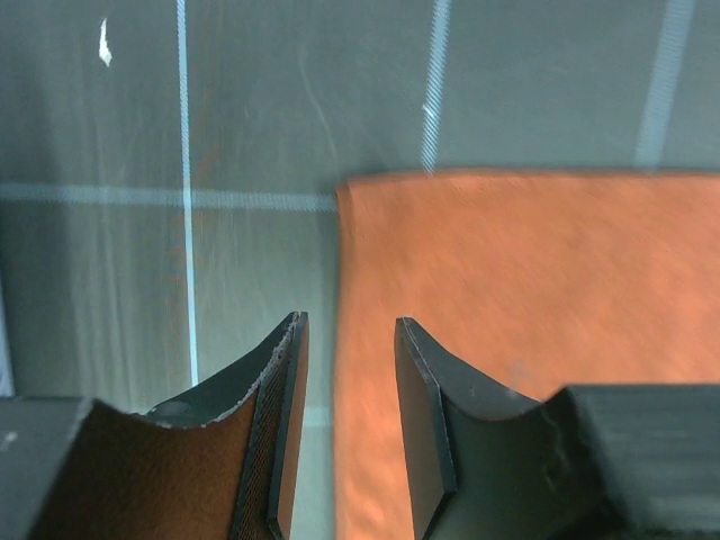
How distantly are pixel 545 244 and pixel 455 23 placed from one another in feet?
0.343

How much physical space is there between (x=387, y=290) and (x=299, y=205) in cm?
5.6

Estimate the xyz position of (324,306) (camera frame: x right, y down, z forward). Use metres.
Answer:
(-0.017, 0.016, 0.206)

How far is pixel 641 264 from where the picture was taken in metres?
0.214

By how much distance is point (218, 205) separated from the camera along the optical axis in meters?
0.190

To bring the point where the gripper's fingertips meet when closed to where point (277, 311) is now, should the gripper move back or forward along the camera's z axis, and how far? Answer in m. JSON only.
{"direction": "forward", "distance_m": 0.055}

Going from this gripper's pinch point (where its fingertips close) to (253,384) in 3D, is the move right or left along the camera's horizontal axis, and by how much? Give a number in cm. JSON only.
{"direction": "left", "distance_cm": 1.8}

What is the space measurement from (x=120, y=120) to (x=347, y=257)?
109 mm

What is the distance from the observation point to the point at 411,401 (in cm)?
10.8

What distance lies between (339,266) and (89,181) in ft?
0.364

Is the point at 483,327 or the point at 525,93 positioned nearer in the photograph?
the point at 525,93

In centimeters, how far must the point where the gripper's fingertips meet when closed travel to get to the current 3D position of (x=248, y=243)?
7.2

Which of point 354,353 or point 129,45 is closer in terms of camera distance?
point 129,45

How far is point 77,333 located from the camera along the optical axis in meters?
0.199

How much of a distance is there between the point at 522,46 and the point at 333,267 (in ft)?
0.404

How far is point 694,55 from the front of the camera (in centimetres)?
19.0

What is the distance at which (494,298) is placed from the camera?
21.2 cm

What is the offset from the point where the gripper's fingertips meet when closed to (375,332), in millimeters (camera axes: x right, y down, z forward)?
(10, 10, 62)

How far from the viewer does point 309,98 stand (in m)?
0.182

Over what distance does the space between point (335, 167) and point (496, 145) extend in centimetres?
7.1

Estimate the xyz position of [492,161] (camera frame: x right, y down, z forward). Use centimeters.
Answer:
(5.8, -4.9, 19.5)

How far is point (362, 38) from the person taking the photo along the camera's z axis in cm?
17.7

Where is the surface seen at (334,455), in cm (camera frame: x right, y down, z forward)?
(-1.4, 9.4, 22.8)

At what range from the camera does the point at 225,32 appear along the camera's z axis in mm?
172
